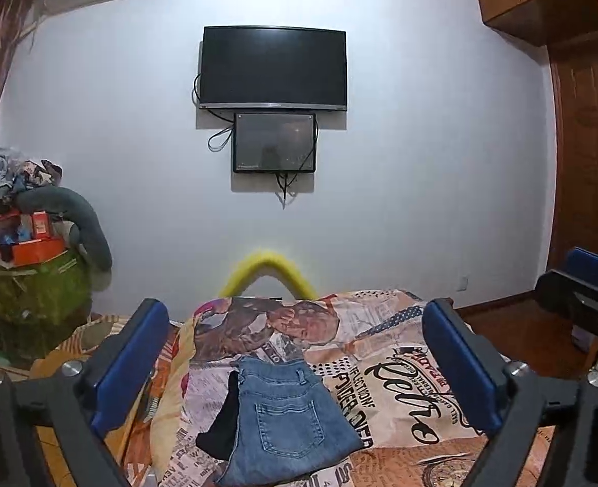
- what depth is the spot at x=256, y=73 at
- 1.326 meters
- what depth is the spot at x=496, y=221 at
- 1.825 meters
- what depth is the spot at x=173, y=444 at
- 0.450 meters
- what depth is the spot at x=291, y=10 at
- 1.331 meters
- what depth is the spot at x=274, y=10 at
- 1.319 meters
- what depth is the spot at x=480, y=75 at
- 1.572 meters
